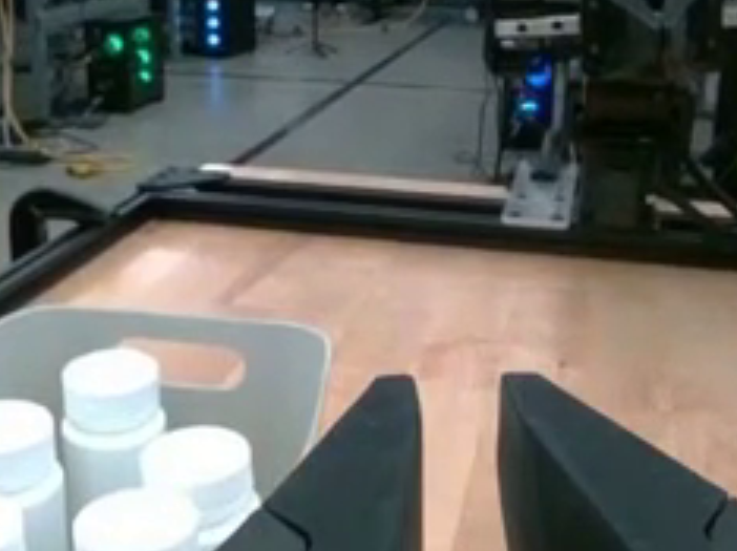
Operator: If x were measured rightward from the left edge, which of the bottle near (4, 464) and the image centre would have the higher x, the centre or the object?
Robot: the centre
Operator: If this image were projected onto a see-through screen, is the white cap near (108, 376) on the right or left for viewers on the projector's side?
Robot: left
